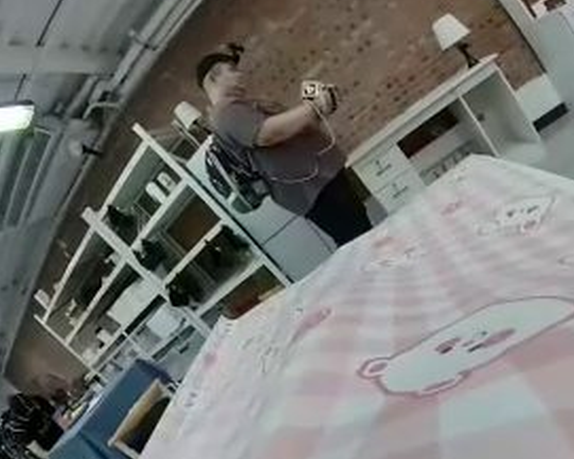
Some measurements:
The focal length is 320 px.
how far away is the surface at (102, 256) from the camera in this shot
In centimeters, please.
337.2
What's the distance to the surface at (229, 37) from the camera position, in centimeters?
258.0
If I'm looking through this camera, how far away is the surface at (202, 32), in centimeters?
259.7
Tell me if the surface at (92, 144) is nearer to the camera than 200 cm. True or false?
false
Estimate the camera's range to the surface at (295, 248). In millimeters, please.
2434
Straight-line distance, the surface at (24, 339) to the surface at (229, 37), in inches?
213.3
